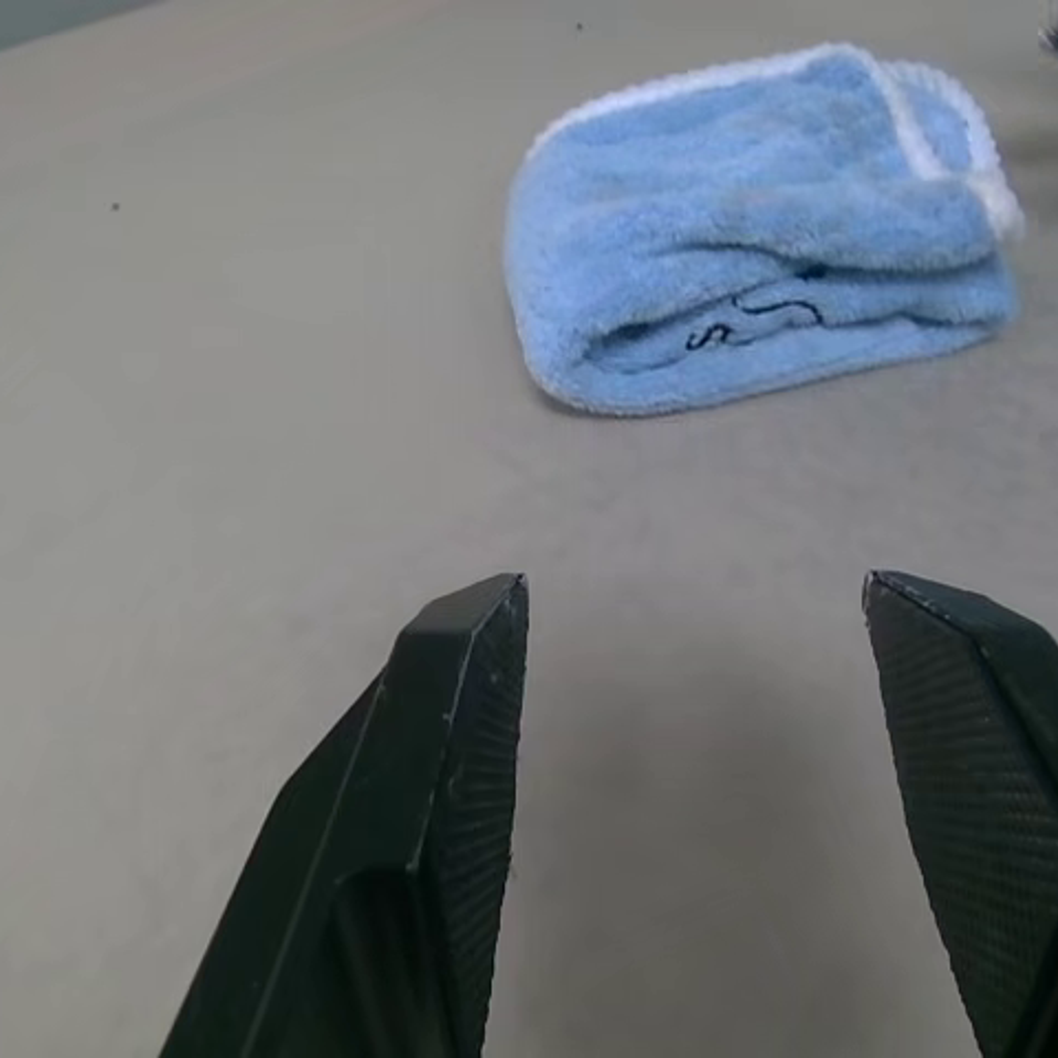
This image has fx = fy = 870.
The width across the towel works out to 13.3 centimetres.
